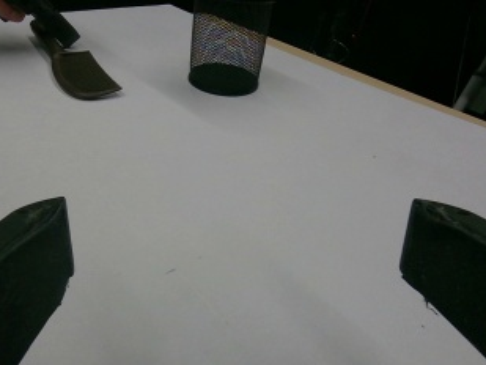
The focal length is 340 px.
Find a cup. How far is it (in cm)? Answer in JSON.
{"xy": [231, 21], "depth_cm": 32.7}
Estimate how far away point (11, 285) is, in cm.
6.3
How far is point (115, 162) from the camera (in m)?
0.261
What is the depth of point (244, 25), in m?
0.332
